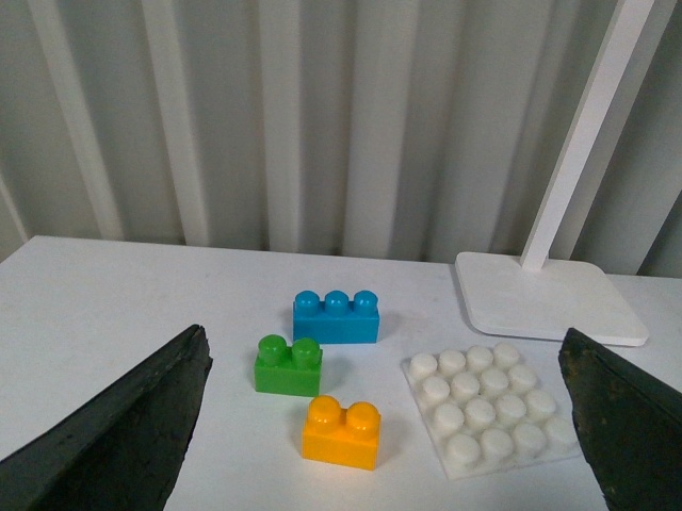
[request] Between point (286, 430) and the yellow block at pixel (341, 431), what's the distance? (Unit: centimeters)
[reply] 6.9 centimeters.
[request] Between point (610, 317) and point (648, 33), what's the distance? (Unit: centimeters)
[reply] 34.7 centimeters.
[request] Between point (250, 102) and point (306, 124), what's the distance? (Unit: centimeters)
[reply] 8.5 centimeters.
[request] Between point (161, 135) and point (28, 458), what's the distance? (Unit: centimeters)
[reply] 65.0 centimeters.
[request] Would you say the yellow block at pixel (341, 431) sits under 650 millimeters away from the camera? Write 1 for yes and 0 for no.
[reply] 1
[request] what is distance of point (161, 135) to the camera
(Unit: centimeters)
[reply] 63.2 centimeters.
